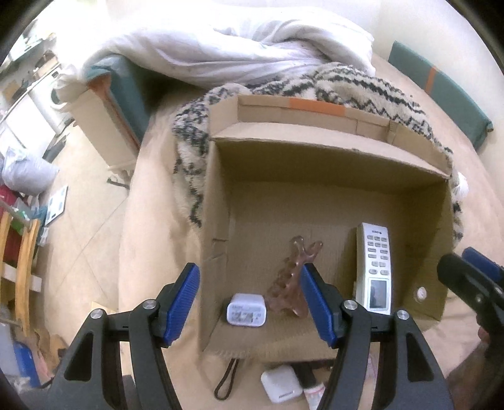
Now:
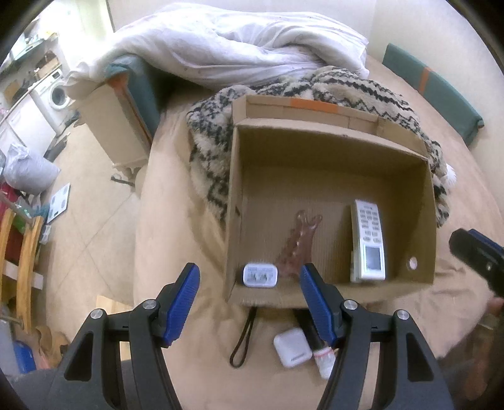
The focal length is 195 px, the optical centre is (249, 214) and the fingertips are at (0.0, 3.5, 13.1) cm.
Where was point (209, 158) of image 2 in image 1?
[191, 172]
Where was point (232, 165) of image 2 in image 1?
[208, 186]
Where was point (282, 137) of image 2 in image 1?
[273, 149]
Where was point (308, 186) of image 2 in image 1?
[307, 206]
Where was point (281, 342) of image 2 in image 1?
[269, 379]
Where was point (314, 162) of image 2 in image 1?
[314, 178]
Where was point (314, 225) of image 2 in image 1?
[313, 253]
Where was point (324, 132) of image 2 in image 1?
[325, 144]
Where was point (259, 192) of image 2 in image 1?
[248, 212]
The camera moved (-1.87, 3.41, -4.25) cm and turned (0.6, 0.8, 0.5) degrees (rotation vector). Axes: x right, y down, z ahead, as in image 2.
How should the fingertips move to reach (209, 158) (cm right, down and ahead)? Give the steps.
Same point in image 1: (191, 172)
Lens distortion: small
Without the rotation = (191, 172) rotated by (-0.6, -0.8, -0.5) degrees = (188, 174)
Disparity in x = 188 - 209 = -21 px
Pixels from centre = 188 - 249 = -61 px
Depth = (focal length * move right - pixels from centre * move ahead) / disparity = (195 * (-1.87) - (-61) * (-4.25)) / (-21) = (-364.65 - 259.25) / (-21) = -623.9 / (-21) = 29.7 cm
Right of the camera: about -6.5 cm
Down from the camera: about -9.0 cm
Offset = (right, down, depth) - fingertips = (-6.5, -9.0, 29.7) - (0.0, 3.5, 13.1) = (-6.5, -12.5, 16.6) cm
Between the fingers? no
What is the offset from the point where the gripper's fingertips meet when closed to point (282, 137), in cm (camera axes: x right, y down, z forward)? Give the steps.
Same point in image 1: (273, 149)
Lens distortion: too large to triangulate
Depth by eye: about 20.8 cm
Right of the camera: about 3.7 cm
Down from the camera: about -8.9 cm
Offset = (right, down, depth) - fingertips = (3.7, -8.9, 20.8) - (0.0, 3.5, 13.1) = (3.7, -12.4, 7.7) cm
Between the fingers? no
